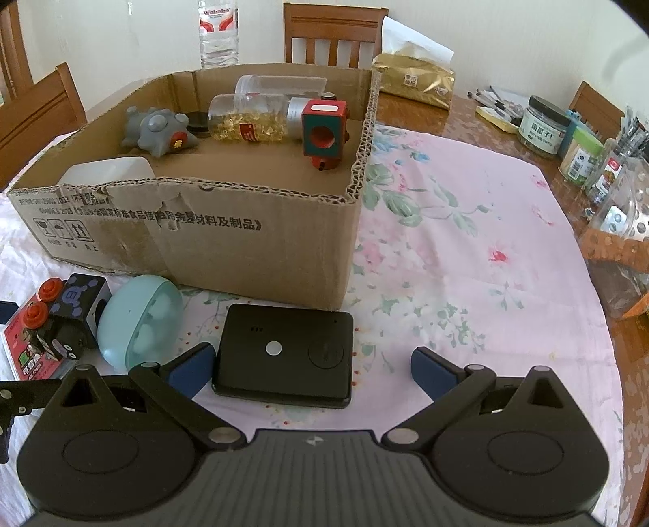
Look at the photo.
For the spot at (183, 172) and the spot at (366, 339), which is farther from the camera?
the spot at (183, 172)
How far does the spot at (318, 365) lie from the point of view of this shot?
approx. 5.4 in
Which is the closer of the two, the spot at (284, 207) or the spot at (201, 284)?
the spot at (284, 207)
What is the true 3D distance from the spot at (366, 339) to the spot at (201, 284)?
approx. 3.7 in
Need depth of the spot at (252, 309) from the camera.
approx. 6.1 in
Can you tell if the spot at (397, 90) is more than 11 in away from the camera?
yes
